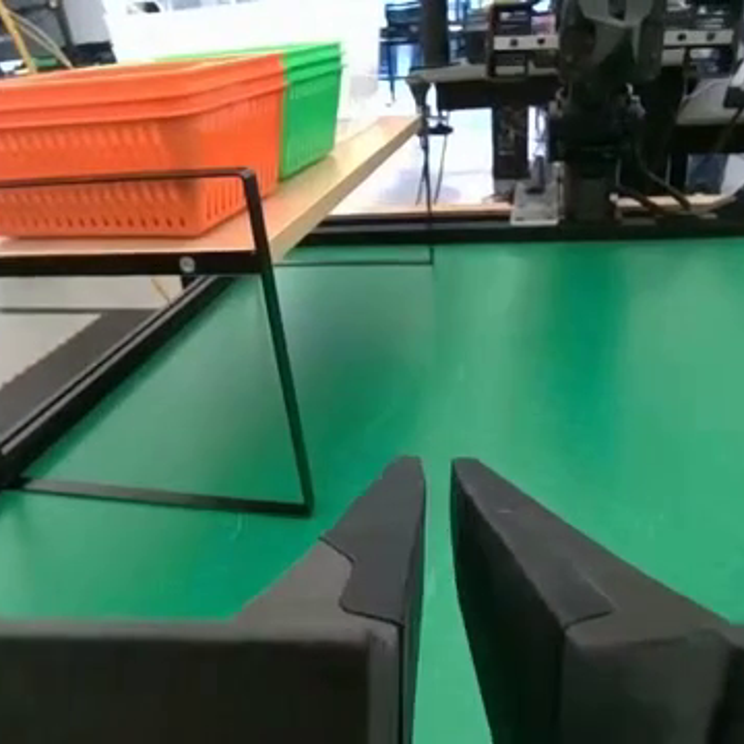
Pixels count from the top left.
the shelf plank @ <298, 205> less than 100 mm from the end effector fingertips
No
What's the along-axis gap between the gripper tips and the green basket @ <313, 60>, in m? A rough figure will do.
0.36
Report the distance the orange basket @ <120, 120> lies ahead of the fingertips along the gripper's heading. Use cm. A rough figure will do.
22
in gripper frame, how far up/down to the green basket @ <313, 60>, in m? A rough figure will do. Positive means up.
0.10
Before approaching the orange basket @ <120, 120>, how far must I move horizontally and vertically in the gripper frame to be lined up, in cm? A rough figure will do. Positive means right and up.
(-12, 6)
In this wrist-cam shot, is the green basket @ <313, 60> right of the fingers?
No
